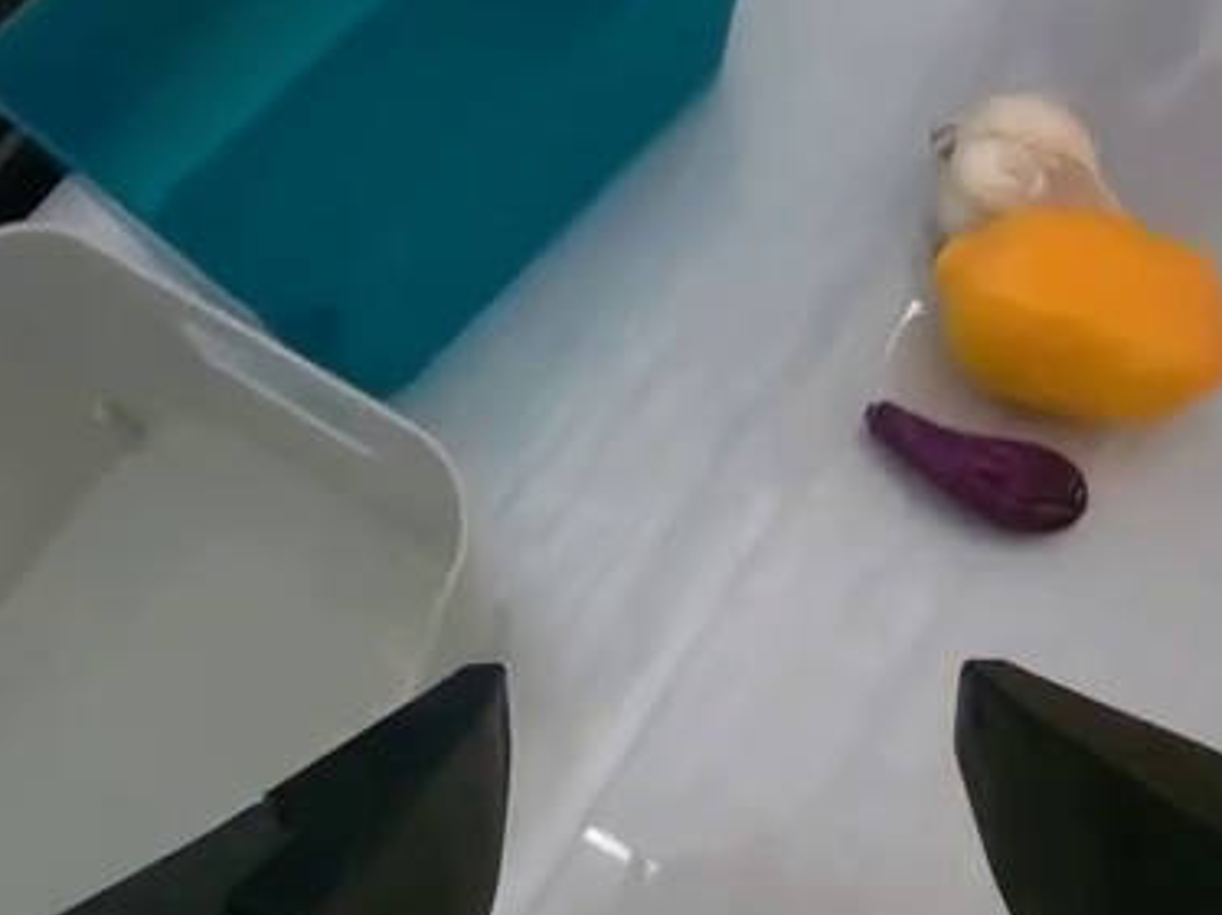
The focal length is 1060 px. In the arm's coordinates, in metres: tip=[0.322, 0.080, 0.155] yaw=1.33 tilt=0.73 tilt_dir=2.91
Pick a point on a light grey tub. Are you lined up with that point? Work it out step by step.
Light grey tub: at (70, 599)
Spot straight below the gripper: (686, 867)
Gap right in the picture ≈ -0.166 m
Gap up in the picture ≈ 0.071 m
Picture right, in the arm's axes = (cos(yaw), sin(yaw)) = (cos(1.33), sin(1.33)) = (0.238, 0.971)
Picture up, in the arm's axes = (-sin(yaw), cos(yaw)) = (-0.971, 0.238)
Move = gap right * picture right + gap up * picture up = -0.166 * (0.238, 0.971) + 0.071 * (-0.971, 0.238) = (-0.108, -0.144) m
Target = tip + move = (0.322, 0.080) + (-0.108, -0.144) = (0.214, -0.064) m
Distance to move = sqrt((-0.108)^2 + (-0.144)^2) = 0.180 m
Lined up (within 0.02 m)? 0.180 >= 0.02, so no
